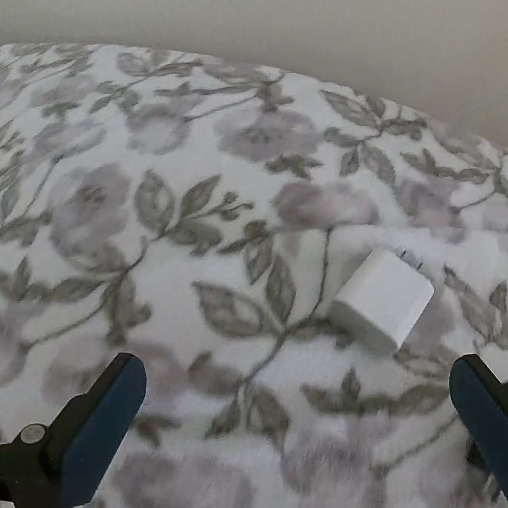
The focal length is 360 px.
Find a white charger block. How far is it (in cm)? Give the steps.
Pixel: (383, 299)
Endpoints: (355, 337), (409, 265)
Span in pixels = sqrt((409 - 355)^2 + (337 - 265)^2) = 90 px
True span ≈ 4.7 cm
Depth = focal length * true span / span in pixels = 360 * 4.7 / 90 = 18.8 cm
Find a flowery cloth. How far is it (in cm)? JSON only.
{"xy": [53, 208], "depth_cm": 20.4}
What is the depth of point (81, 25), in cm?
31.0
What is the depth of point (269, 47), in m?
0.309
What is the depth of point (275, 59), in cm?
31.9
